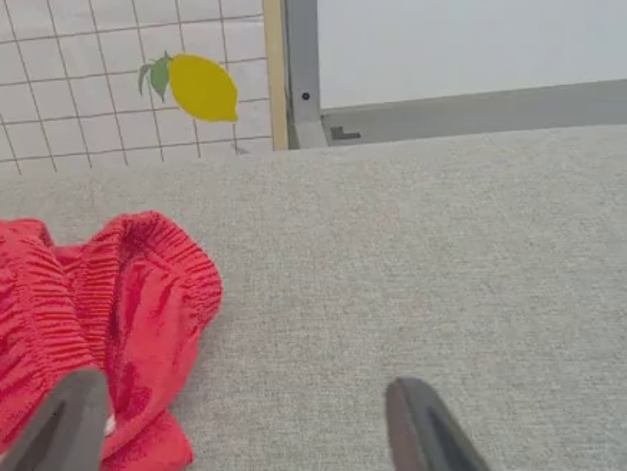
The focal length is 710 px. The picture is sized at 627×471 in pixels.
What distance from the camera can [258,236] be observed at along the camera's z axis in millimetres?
332

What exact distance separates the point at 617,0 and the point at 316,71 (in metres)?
0.415

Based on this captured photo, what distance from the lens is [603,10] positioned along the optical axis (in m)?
1.074

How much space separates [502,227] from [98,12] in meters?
0.644

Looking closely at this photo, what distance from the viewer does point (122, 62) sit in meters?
0.860

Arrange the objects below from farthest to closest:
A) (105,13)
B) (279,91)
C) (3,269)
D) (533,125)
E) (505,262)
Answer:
1. (533,125)
2. (279,91)
3. (105,13)
4. (505,262)
5. (3,269)

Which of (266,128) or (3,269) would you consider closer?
(3,269)

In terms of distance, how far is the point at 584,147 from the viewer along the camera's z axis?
0.410 metres

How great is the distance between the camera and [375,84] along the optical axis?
1.099 meters

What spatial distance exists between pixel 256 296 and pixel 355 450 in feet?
0.288

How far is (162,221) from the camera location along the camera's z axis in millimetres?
271

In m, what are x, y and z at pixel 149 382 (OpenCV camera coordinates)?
(-0.052, 0.047, 0.221)

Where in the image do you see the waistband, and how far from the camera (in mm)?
(45,300), 230 mm

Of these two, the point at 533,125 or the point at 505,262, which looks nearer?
the point at 505,262

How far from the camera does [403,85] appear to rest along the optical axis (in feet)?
3.629

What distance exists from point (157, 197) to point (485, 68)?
83.0 centimetres

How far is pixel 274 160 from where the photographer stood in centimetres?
40.8

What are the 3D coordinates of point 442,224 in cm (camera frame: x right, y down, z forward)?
(5.9, -0.4, 33.8)
